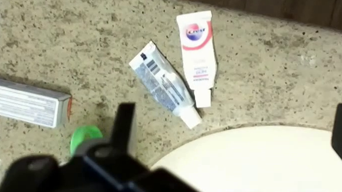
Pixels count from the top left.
- How far away does the white tube located at (197,55) sit from the point where this was shot? Round it.
- About 38 cm.
- How much distance separates the camera from pixel (194,89)? Round it.
- About 38 cm.
- what is distance of the counter located at (81,24) to the camera
Round it.
- About 42 cm.
- Which is the more faraway one, pixel (144,144) or pixel (335,144)?
- Pixel (144,144).
- I'd like the distance from the camera to the grey tube located at (163,81). Round it.
- About 40 cm.
- closer one? pixel (6,156) / pixel (236,54)
- Pixel (236,54).
- How far away does pixel (327,91) sit from the point where this was shot? Round it.
- About 36 cm.
